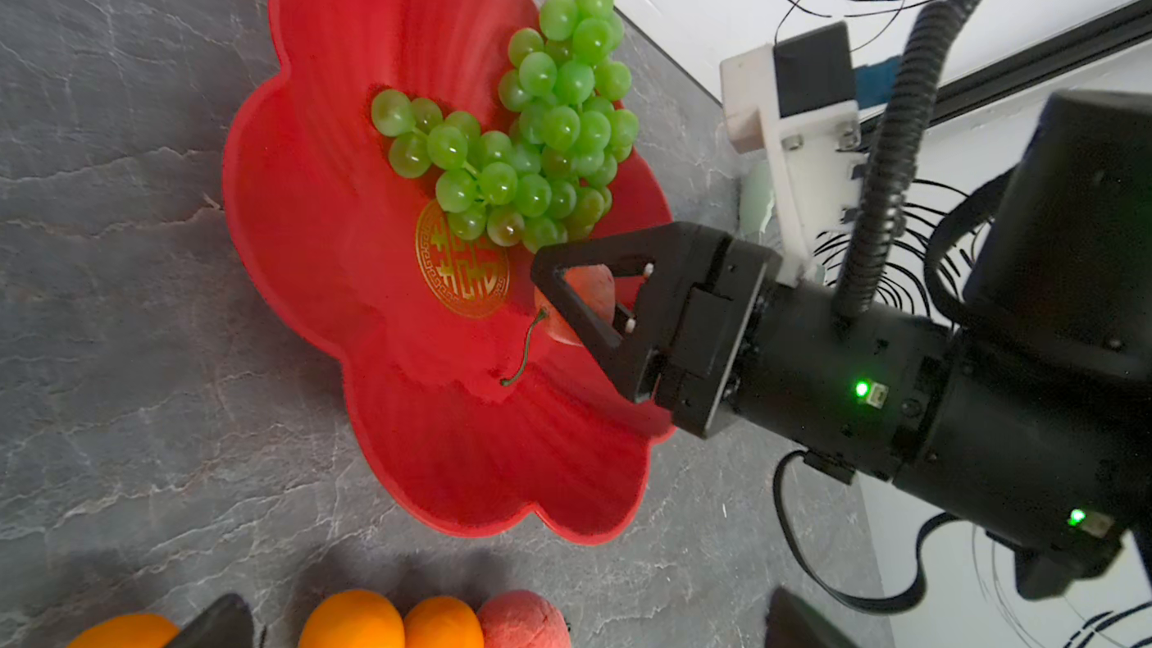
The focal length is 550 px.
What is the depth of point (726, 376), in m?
0.19
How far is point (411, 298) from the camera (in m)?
0.24
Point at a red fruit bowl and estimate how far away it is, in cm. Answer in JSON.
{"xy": [415, 303], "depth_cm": 24.5}
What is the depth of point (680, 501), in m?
0.36
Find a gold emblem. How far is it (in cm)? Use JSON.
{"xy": [464, 269], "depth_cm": 27.1}
